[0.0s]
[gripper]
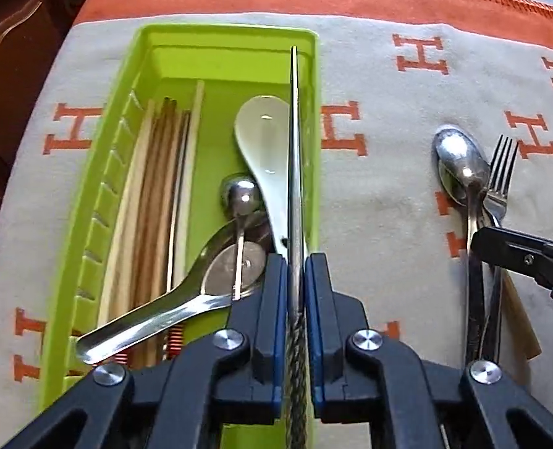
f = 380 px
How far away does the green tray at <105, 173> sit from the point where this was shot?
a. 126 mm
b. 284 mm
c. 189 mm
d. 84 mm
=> c
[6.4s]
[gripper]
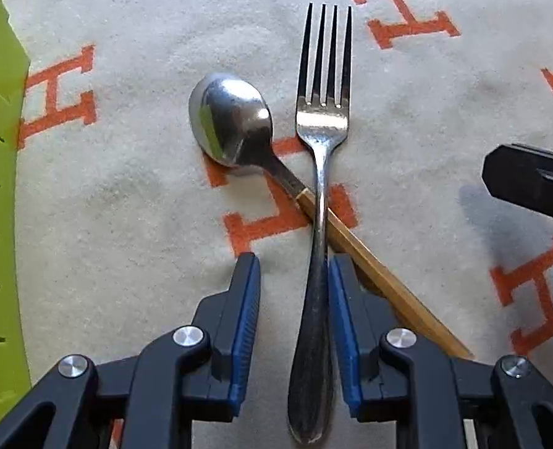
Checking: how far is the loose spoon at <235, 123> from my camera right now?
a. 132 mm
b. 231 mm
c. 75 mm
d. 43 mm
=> a
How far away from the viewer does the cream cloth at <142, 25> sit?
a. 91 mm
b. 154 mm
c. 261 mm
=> b
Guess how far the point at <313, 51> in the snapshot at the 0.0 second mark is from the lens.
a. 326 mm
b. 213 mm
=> b
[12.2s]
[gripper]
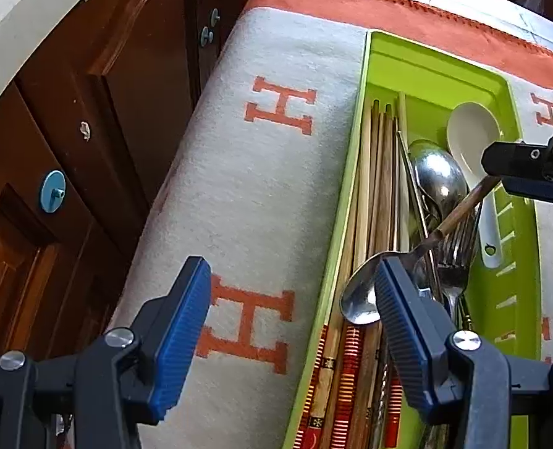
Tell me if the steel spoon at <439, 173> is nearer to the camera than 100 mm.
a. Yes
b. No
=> b
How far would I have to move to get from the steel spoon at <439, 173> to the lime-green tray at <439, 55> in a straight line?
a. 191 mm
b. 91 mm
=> b
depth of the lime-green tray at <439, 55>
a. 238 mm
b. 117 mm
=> a
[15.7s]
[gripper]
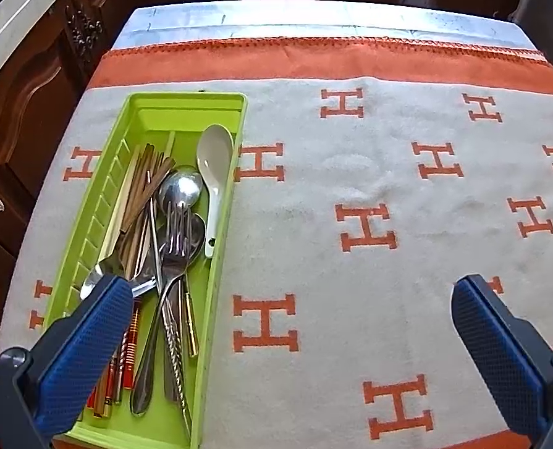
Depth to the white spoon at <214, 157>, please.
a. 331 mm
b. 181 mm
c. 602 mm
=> a
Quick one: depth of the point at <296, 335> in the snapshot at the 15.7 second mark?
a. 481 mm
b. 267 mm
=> b
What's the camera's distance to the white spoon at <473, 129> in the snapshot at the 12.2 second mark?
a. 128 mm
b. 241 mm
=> b
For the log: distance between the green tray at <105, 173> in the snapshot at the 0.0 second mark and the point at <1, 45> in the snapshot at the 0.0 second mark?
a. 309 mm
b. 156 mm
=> a
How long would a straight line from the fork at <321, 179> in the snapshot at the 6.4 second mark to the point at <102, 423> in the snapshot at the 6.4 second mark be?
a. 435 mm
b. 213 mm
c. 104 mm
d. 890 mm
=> c
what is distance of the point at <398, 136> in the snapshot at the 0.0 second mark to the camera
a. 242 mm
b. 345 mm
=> a
